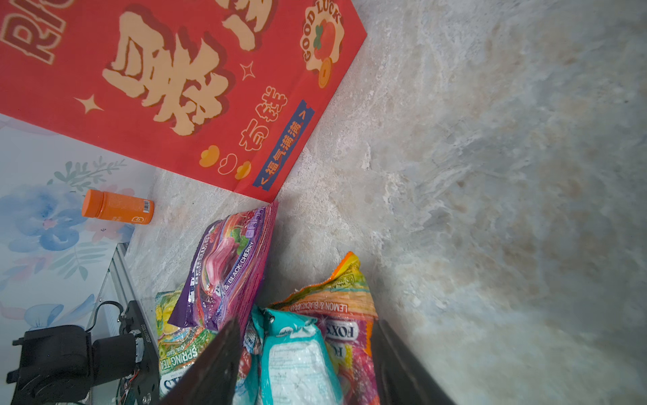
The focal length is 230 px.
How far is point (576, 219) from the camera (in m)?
0.133
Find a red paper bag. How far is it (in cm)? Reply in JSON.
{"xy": [198, 86], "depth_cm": 17.0}
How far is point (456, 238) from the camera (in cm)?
16.5
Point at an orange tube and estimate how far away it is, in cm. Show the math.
Position in the image: (104, 206)
Endpoints: (116, 220), (120, 194)
Size in pixels = sqrt((120 - 116)^2 + (220 - 194)^2) = 26 px
True size ≈ 5.0 cm
Depth = focal length * true size / size in pixels = 230 * 5.0 / 26 = 44.2 cm
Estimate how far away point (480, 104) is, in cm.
17.2
